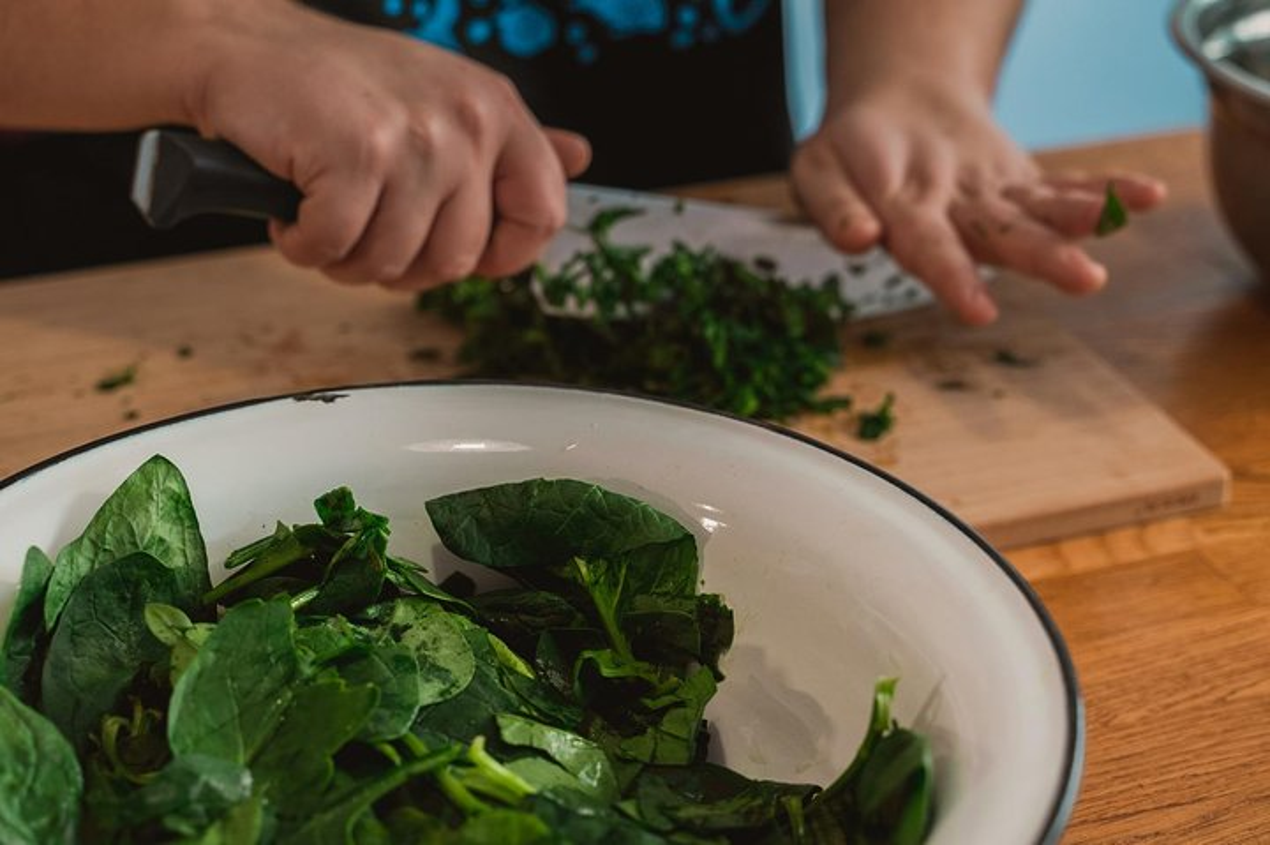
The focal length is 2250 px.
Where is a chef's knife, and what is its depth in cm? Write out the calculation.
Location: (662, 221)
Opposite edges: (140, 171), (923, 291)
Apparent size = sqrt((923 - 140)^2 + (291 - 171)^2) = 792 px
True size: about 30.3 cm
Depth = focal length * true size / apparent size = 2250 * 30.3 / 792 = 86.1 cm
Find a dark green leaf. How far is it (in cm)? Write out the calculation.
Location: (103, 643)
Opposite edges: (59, 727), (147, 554)
Apparent size = sqrt((147 - 59)^2 + (727 - 554)^2) = 194 px
True size: about 5.0 cm
Depth = focal length * true size / apparent size = 2250 * 5.0 / 194 = 58.0 cm
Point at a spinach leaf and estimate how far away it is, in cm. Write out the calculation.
Location: (565, 531)
Opposite edges: (427, 510), (695, 553)
Apparent size = sqrt((695 - 427)^2 + (553 - 510)^2) = 271 px
True size: about 7.4 cm
Depth = focal length * true size / apparent size = 2250 * 7.4 / 271 = 61.4 cm
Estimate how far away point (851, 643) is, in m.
0.591
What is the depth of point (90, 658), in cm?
57.2
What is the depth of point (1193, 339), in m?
0.871
